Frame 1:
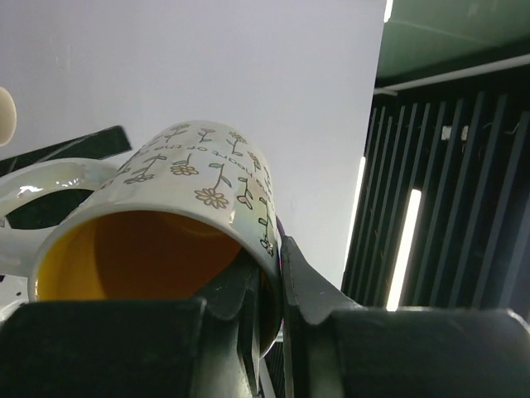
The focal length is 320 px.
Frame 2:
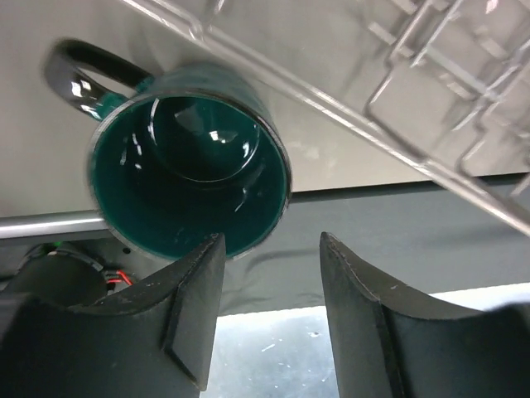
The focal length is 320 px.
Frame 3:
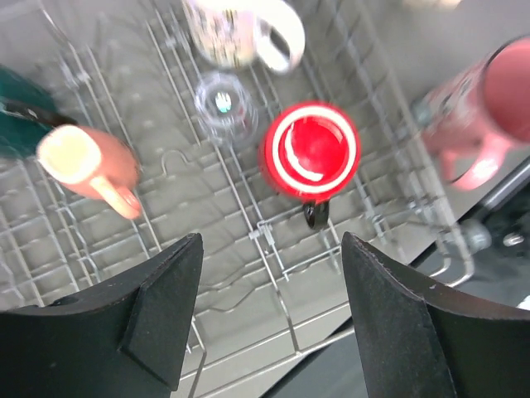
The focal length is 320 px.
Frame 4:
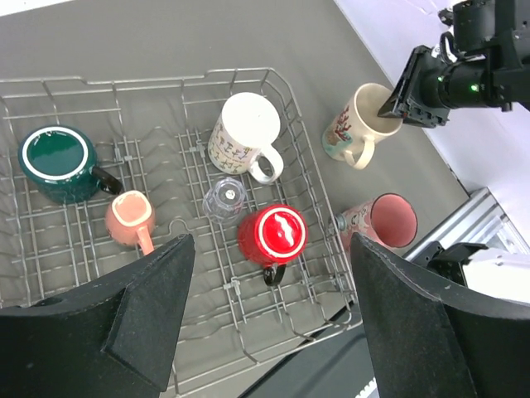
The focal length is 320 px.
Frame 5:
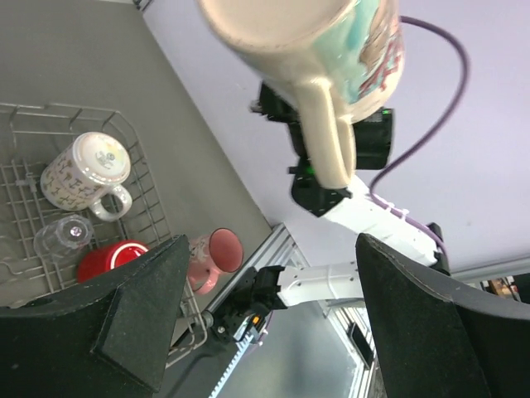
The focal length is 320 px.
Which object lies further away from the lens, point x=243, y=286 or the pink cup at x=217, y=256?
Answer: Point x=243, y=286
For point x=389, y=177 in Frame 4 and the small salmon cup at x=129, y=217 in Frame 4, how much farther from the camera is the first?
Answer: Roughly 0.262 metres
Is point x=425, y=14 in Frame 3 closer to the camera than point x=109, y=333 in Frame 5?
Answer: No
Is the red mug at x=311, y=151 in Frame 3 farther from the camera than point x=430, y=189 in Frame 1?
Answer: No
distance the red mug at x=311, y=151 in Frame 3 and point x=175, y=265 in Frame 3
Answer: Roughly 0.184 metres
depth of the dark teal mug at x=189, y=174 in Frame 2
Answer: Roughly 0.217 metres
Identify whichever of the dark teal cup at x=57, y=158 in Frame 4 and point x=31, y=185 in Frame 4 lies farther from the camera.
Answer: Point x=31, y=185 in Frame 4
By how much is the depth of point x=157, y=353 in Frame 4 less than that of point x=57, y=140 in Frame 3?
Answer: 0.160 metres
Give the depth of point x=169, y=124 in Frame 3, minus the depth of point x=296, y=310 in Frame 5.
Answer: -0.532 metres
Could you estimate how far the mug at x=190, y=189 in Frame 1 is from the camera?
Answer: Roughly 0.109 metres
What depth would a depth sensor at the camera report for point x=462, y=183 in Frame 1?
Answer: Roughly 2.011 metres
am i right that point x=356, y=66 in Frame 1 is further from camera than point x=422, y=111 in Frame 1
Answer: No
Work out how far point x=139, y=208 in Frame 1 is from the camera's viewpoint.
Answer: Roughly 0.100 metres
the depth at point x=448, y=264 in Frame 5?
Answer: Roughly 0.467 metres
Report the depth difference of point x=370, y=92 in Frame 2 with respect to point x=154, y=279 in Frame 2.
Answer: Roughly 0.119 metres
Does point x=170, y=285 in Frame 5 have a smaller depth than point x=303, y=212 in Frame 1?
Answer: Yes
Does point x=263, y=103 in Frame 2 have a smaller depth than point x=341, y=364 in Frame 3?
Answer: Yes
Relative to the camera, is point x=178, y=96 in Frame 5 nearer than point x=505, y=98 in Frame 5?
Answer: No
